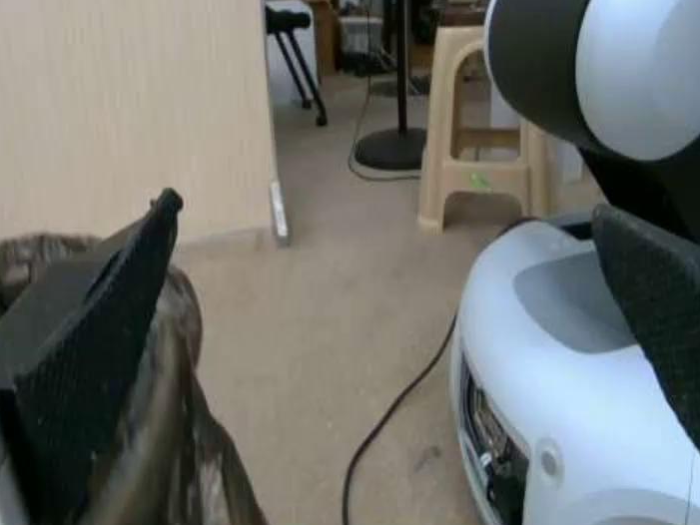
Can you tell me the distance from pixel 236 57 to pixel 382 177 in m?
0.642

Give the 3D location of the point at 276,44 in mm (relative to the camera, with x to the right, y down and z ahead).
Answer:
(-422, -941, 2756)

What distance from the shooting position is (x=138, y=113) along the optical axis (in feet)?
4.186

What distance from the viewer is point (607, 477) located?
1.391ft

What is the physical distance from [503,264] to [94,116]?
3.593ft

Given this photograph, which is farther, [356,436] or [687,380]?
[356,436]

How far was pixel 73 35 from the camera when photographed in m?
1.196

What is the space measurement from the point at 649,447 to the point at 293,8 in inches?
106.05

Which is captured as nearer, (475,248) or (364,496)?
(364,496)

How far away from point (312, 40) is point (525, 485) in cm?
261.3

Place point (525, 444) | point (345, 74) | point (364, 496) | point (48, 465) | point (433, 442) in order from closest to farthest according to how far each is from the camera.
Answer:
point (48, 465)
point (525, 444)
point (364, 496)
point (433, 442)
point (345, 74)

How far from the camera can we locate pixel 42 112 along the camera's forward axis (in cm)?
122.8

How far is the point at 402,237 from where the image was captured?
133.5cm

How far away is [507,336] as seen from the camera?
22.07 inches

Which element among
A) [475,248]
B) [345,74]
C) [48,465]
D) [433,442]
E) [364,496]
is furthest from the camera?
[345,74]

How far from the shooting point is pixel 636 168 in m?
0.461

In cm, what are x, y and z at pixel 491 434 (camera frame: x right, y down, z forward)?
(16.6, 15.0, 57.7)

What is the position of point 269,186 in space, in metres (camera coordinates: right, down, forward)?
(-0.231, -0.166, 1.400)

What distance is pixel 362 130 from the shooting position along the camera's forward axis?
2.272 metres

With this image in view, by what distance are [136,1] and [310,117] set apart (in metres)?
1.412

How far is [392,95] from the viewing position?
288.8cm

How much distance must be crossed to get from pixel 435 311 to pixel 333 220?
20.43 inches

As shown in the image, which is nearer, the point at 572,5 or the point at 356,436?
the point at 572,5
